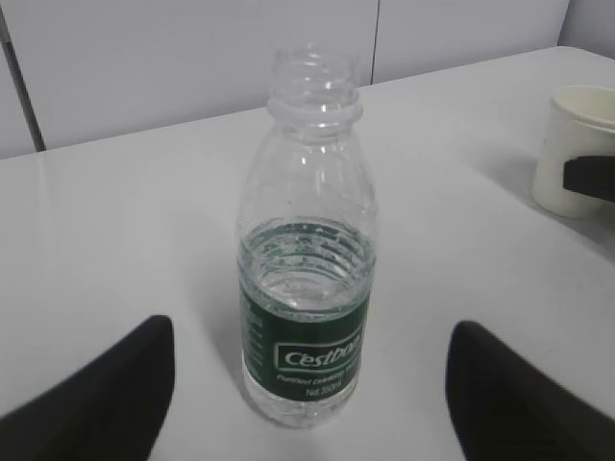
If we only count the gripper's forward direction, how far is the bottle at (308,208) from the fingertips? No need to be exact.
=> 7 cm
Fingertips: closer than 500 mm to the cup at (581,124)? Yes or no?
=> Yes
